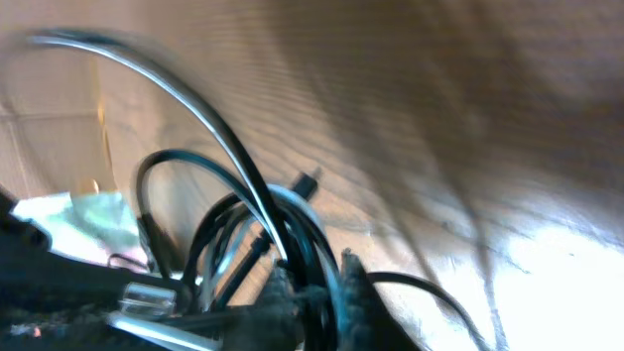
Is point (409, 52) more distant from the camera than 19 cm? Answer in JSON.
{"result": false}
What's the distance from my viewpoint to point (544, 158), in cm? Roughly is fine. Answer in JSON.
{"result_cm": 10}
Hey, which is nearer the camera, point (439, 93) or point (158, 176)? Answer in JSON.
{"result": "point (439, 93)"}
Depth estimate for point (221, 106), please. (Unit: cm) Roughly is fine. Answer in JSON.
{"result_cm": 26}
Compute the depth of point (373, 95) in camera coordinates. (Unit: cm) Roughly is fine. Answer in JSON.
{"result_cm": 14}
Check whether the distance from the camera to point (312, 161) exceeds 10 cm. Answer in JSON.
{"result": true}
